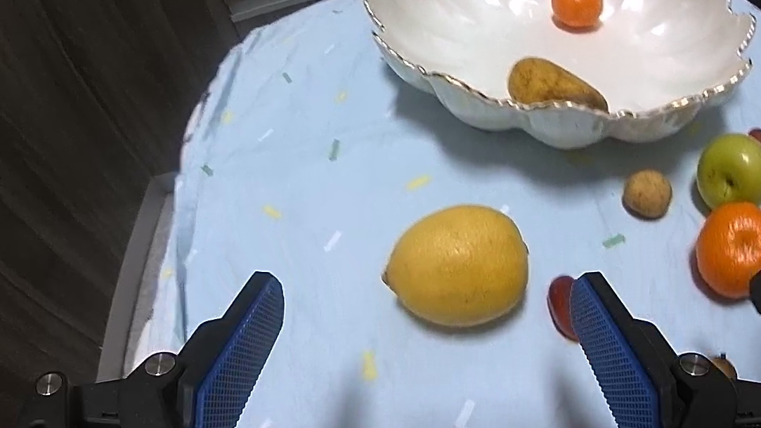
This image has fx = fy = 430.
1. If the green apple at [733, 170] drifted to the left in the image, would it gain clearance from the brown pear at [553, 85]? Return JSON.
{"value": "no"}
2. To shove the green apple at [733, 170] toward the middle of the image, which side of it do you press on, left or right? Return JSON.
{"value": "right"}
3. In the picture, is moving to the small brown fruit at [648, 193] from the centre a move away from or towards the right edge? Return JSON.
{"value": "towards"}
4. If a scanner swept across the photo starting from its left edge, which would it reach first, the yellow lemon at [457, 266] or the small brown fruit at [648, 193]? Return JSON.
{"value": "the yellow lemon"}
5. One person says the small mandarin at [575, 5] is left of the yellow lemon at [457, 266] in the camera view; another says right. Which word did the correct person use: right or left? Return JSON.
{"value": "right"}
